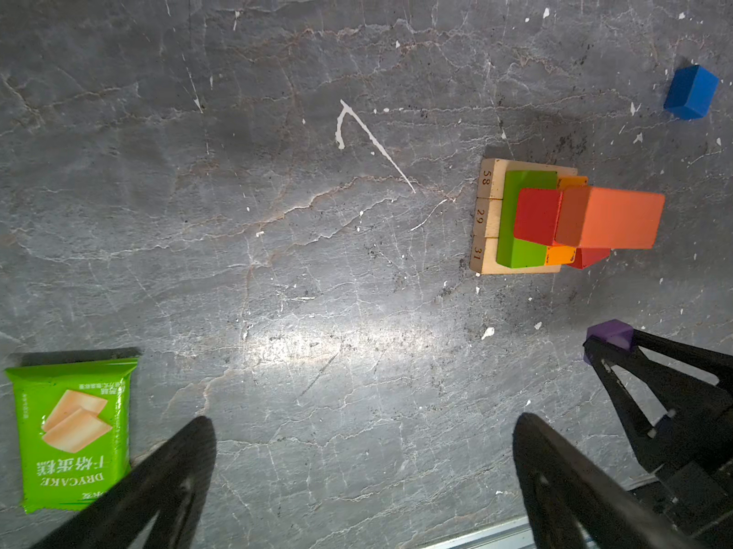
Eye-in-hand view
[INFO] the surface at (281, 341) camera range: 200 mm.
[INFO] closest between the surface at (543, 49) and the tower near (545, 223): The tower near (545, 223).
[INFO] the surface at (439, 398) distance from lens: 255 mm.
